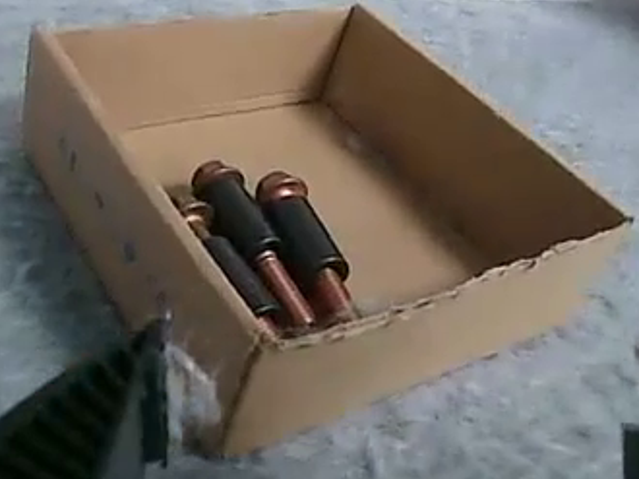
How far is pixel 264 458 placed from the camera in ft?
0.817

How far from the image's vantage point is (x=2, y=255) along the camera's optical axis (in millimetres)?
281

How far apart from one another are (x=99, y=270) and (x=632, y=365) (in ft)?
0.621

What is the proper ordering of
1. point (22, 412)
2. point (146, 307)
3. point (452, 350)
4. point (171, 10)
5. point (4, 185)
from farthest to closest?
point (171, 10), point (4, 185), point (452, 350), point (146, 307), point (22, 412)

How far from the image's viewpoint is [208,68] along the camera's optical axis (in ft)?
1.162

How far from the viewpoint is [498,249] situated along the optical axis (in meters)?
0.346

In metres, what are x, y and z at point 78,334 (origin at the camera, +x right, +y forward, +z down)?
(-0.074, 0.264, 0.029)

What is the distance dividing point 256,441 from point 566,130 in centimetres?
28.0

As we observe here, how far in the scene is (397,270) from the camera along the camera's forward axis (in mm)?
330

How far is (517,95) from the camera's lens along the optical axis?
1.573ft

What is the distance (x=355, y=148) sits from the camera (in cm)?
38.5

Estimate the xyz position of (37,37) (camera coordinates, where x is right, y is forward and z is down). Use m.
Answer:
(-0.098, 0.294, -0.070)

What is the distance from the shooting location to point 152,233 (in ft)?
0.811

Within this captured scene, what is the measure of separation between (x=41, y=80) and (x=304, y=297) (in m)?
0.119

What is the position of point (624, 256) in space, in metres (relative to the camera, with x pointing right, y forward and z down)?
(0.125, 0.380, 0.007)

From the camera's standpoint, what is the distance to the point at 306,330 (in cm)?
28.0

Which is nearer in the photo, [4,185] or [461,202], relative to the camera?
[4,185]

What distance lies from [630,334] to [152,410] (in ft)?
0.849

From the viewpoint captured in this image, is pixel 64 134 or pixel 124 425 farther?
pixel 64 134

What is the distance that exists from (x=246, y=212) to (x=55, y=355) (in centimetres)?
8.5

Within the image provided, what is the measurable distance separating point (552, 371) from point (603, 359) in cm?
2.4

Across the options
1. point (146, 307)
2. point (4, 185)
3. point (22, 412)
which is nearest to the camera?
point (22, 412)

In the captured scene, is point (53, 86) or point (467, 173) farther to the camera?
point (467, 173)
